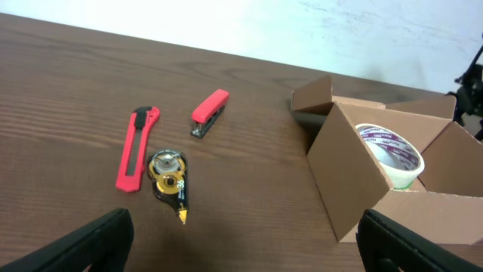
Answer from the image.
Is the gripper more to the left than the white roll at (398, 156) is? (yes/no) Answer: yes
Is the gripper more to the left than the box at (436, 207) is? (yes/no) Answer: yes
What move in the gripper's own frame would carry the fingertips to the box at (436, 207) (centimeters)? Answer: 19.0cm right, 9.4cm down, 11.2cm forward
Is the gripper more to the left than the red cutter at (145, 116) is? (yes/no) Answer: no
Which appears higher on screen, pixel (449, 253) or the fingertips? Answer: the fingertips
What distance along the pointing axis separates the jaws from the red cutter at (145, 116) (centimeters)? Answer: approximately 24.9cm
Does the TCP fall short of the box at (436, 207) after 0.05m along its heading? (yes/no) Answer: yes
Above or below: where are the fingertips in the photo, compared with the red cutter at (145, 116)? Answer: below
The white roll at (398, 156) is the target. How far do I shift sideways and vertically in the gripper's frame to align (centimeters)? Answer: 20.0cm right, 8.8cm down
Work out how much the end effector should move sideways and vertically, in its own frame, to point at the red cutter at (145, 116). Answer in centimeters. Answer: 13.7cm left, 5.3cm down
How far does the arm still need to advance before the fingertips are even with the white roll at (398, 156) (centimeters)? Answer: approximately 20.1cm
